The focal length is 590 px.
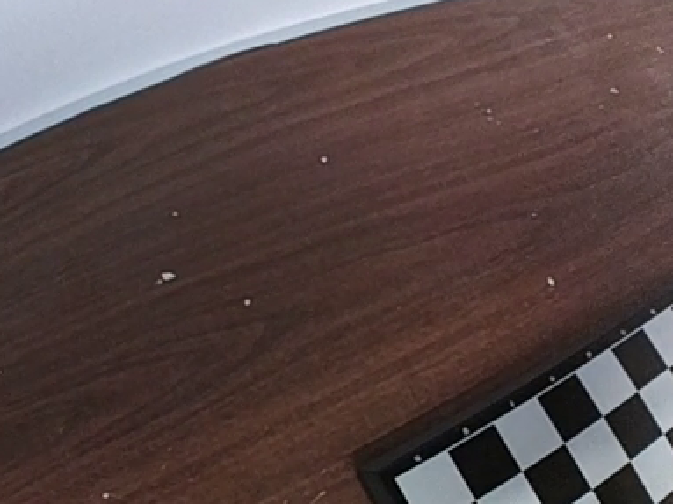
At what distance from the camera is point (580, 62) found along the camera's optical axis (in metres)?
0.501

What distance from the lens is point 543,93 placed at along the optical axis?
0.473m

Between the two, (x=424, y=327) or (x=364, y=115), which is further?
(x=364, y=115)

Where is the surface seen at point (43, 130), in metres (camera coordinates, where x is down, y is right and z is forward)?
(-0.101, -0.231, 0.426)

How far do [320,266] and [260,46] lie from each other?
218 millimetres

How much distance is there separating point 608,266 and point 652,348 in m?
0.071

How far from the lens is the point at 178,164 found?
0.412 m

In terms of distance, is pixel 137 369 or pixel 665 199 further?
pixel 665 199

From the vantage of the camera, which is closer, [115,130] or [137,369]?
[137,369]

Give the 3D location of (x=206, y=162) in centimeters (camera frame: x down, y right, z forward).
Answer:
(-6.5, -9.2, 41.4)

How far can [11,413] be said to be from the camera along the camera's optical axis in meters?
0.312

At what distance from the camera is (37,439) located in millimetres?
306

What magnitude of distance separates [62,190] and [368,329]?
0.787ft

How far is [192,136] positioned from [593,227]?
0.301 meters

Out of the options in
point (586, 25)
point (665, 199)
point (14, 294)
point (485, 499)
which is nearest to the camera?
point (485, 499)

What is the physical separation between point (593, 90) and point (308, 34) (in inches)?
10.00

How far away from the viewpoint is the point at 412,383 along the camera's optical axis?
34.0 cm

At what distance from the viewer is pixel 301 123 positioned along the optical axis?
0.436 m

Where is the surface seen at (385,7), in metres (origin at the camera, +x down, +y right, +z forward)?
(-0.226, 0.047, 0.518)

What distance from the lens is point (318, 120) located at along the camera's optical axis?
0.440 metres

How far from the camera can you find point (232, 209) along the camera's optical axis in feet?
1.292

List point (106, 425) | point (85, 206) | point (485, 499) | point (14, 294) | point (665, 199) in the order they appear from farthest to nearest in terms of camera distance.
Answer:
point (665, 199) > point (85, 206) > point (14, 294) > point (106, 425) > point (485, 499)
